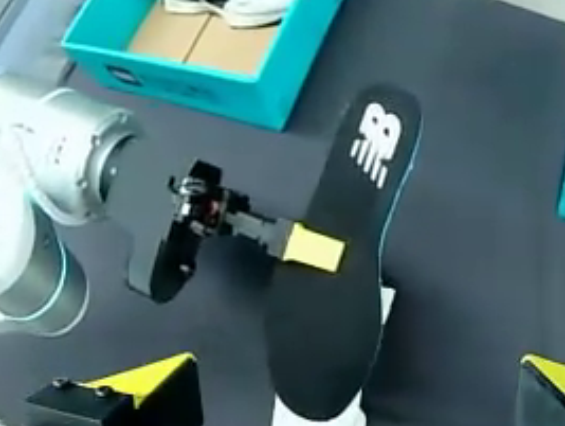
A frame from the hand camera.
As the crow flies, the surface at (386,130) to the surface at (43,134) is 27.9 centimeters.
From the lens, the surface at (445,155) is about 56.1 centimeters away.
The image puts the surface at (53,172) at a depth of 32.7 centimeters.
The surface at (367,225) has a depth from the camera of 30.9 centimeters.
